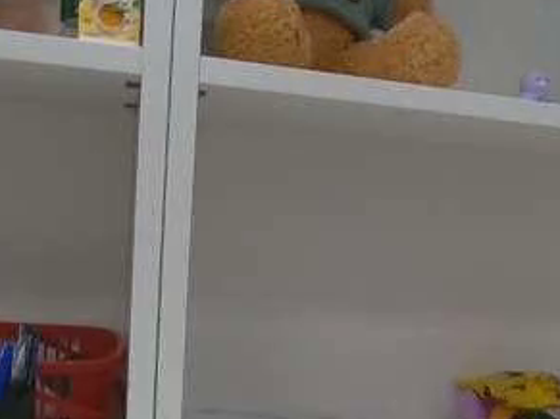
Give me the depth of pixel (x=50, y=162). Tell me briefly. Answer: Seen from the camera, pixel (x=50, y=162) lies at a depth of 632 mm.
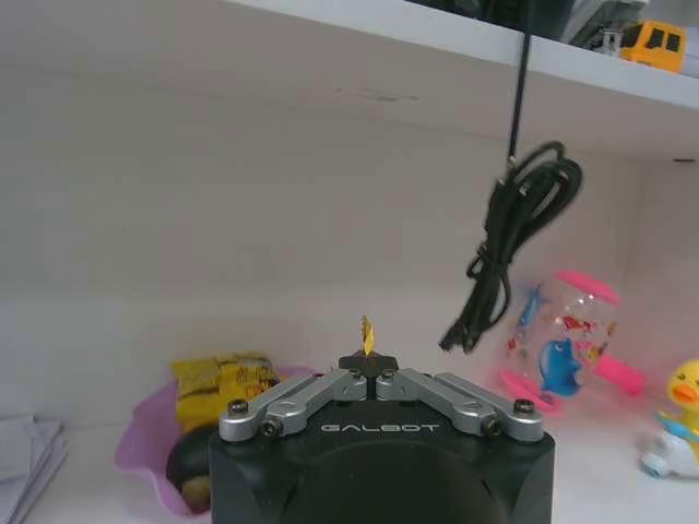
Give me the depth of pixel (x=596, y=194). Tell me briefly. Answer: Seen from the camera, pixel (x=596, y=194) lies at a depth of 511 mm.
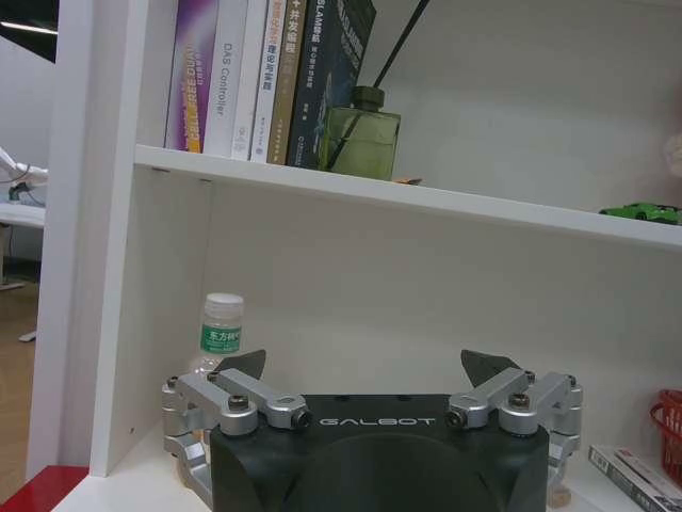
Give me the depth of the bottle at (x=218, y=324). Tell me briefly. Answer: Seen from the camera, the bottle at (x=218, y=324) lies at a depth of 378 mm.
